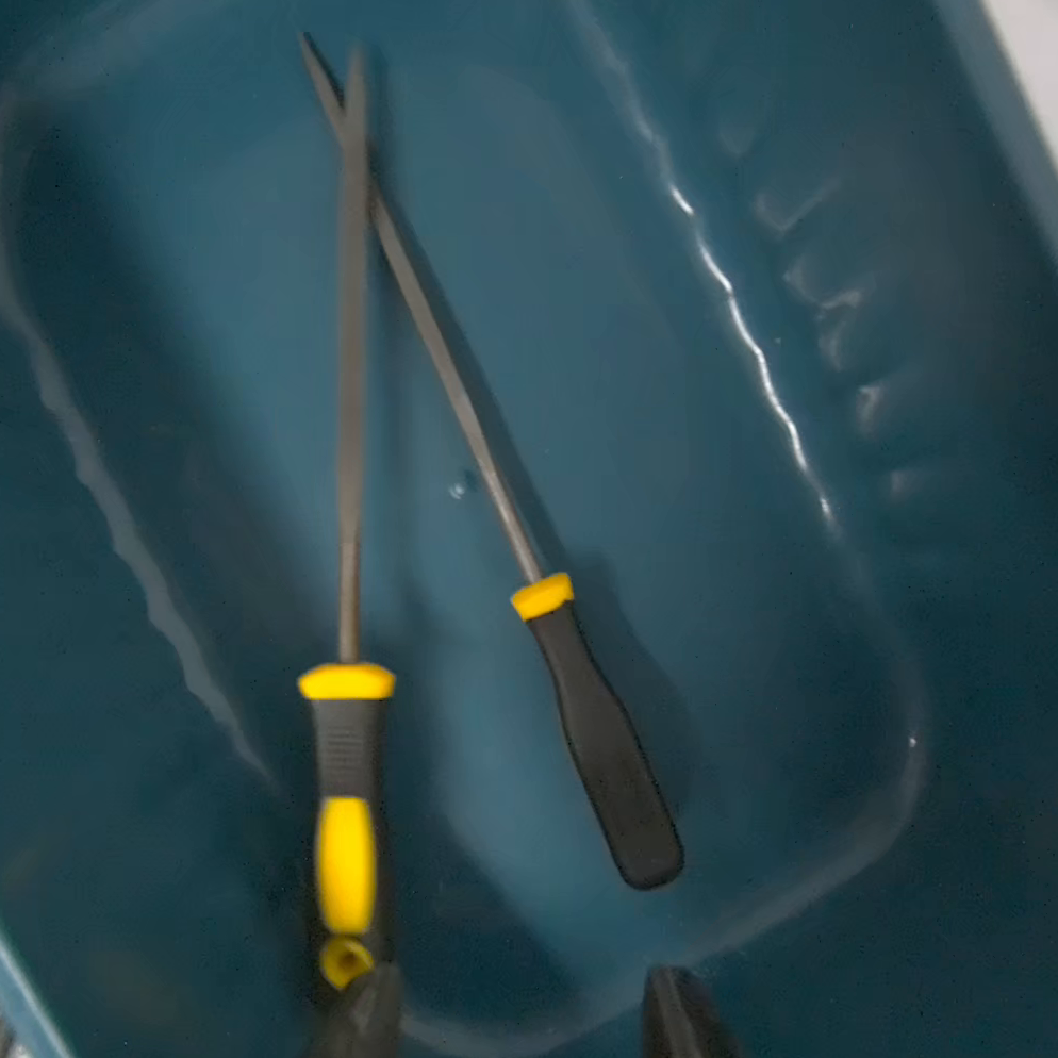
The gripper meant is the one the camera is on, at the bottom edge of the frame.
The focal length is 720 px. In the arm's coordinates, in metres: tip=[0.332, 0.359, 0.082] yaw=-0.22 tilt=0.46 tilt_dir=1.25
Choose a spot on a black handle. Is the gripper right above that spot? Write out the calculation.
Black handle: at (595, 739)
Where the gripper would land: (519, 849)
Offset right in the picture ≈ 0.015 m
Offset up in the picture ≈ 0.025 m
Picture right, in the arm's axes = (cos(yaw), sin(yaw)) = (cos(-0.22), sin(-0.22)) = (0.976, -0.218)
Picture up, in the arm's axes = (-sin(yaw), cos(yaw)) = (0.218, 0.976)
Move = offset right × picture right + offset up × picture up = 0.015 × (0.976, -0.218) + 0.025 × (0.218, 0.976) = (0.020, 0.021) m
New position = tip + move = (0.332, 0.359) + (0.020, 0.021) = (0.352, 0.380) m
Distance to move = √(0.020² + 0.021²) = 0.029 m
Lined up (within 0.02 m)? 0.029 ≥ 0.02, so no
